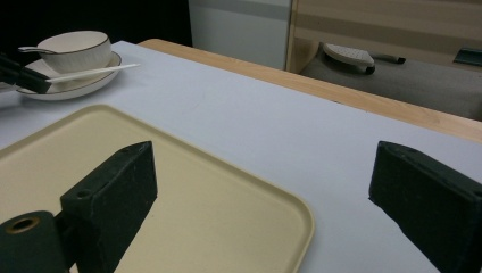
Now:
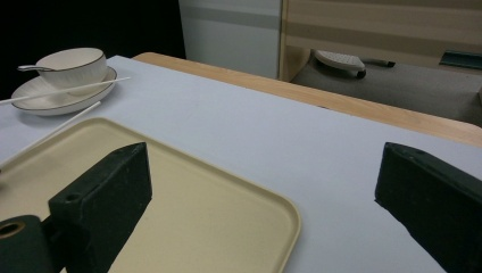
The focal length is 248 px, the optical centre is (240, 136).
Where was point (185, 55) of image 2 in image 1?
[192, 43]
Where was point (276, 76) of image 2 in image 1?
[284, 69]
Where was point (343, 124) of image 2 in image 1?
[358, 120]
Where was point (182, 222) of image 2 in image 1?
[187, 218]
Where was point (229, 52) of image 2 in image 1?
[235, 42]
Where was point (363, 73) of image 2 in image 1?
[372, 69]
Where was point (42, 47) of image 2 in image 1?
[46, 30]
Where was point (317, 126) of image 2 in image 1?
[330, 122]
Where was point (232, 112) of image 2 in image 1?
[241, 103]
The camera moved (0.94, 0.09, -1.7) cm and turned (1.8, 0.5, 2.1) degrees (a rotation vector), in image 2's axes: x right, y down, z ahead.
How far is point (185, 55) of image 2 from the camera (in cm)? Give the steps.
In image 1: (192, 43)
Lens distortion: small
With the camera's turn undone = (192, 43) rotated by (-1.8, -0.5, -2.1) degrees = (187, 53)
Disparity in x = 187 - 185 = 2 px, too small to triangulate
Depth by eye: about 173.0 cm
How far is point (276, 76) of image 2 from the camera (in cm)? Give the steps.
In image 1: (284, 69)
Lens distortion: small
With the camera's turn undone = (284, 69) rotated by (-1.8, -0.5, -2.1) degrees = (279, 76)
Disparity in x = 279 - 276 = 3 px, too small to triangulate
Depth by eye: about 157.1 cm
